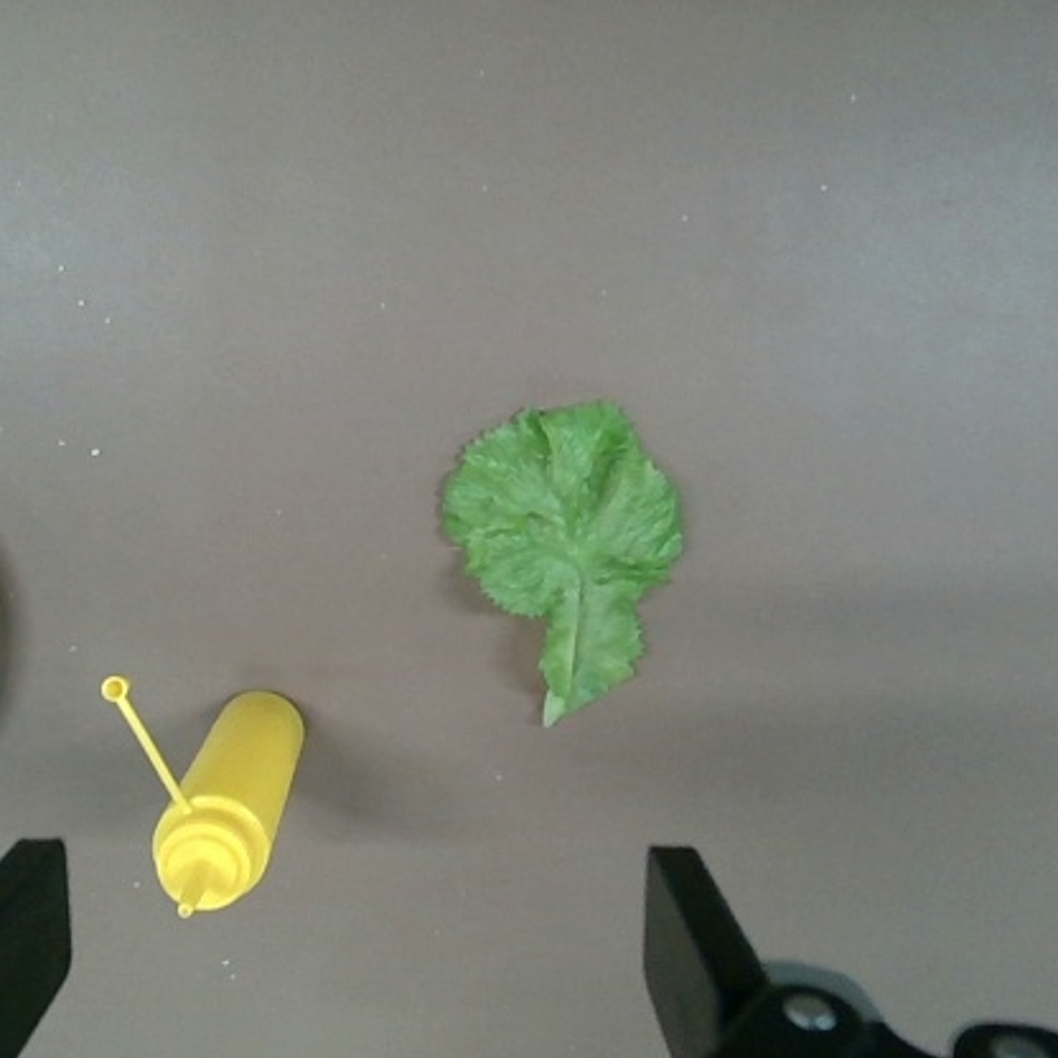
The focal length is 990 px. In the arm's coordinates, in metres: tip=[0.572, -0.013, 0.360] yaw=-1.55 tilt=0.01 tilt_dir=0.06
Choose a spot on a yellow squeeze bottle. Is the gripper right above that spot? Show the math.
Yellow squeeze bottle: at (217, 825)
Where the gripper would land: (404, 552)
Error right in the image ≈ -0.074 m
Error up in the image ≈ -0.086 m
Image right, in the arm's axes = (cos(yaw), sin(yaw)) = (cos(-1.55), sin(-1.55)) = (0.021, -1.000)
Image up, in the arm's axes = (-sin(yaw), cos(yaw)) = (1.000, 0.021)
Move = error right × image right + error up × image up = -0.074 × (0.021, -1.000) + (-0.086) × (1.000, 0.021) = (-0.088, 0.072) m
New position = tip + move = (0.572, -0.013) + (-0.088, 0.072) = (0.484, 0.059) m
Length of the move = √((-0.088)² + 0.072²) = 0.114 m
Lined up (within 0.02 m)? 0.114 ≥ 0.02, so no
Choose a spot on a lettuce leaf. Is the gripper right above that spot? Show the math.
Lettuce leaf: at (558, 504)
Where the gripper would land: (404, 552)
Error right in the image ≈ 0.080 m
Error up in the image ≈ 0.025 m
Image right, in the arm's axes = (cos(yaw), sin(yaw)) = (cos(-1.55), sin(-1.55)) = (0.021, -1.000)
Image up, in the arm's axes = (-sin(yaw), cos(yaw)) = (1.000, 0.021)
Move = error right × image right + error up × image up = 0.080 × (0.021, -1.000) + 0.025 × (1.000, 0.021) = (0.027, -0.079) m
New position = tip + move = (0.572, -0.013) + (0.027, -0.079) = (0.599, -0.092) m
Length of the move = √(0.027² + (-0.079)²) = 0.083 m
Lined up (within 0.02 m)? 0.083 ≥ 0.02, so no
